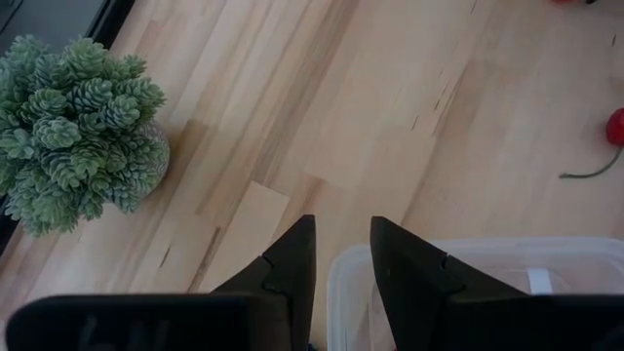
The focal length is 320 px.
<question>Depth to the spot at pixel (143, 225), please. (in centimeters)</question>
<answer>Estimated at 31.0cm.</answer>
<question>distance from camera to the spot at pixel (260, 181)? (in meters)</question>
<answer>The spot at pixel (260, 181) sits about 0.285m away.</answer>
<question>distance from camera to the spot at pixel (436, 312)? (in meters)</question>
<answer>Around 0.060m.</answer>
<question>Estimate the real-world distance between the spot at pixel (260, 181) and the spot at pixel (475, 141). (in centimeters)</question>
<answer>The distance is about 18.0cm.</answer>
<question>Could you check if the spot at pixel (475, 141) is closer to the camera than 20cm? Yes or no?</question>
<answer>no</answer>
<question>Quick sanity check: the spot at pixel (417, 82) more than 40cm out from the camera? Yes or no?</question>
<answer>no</answer>
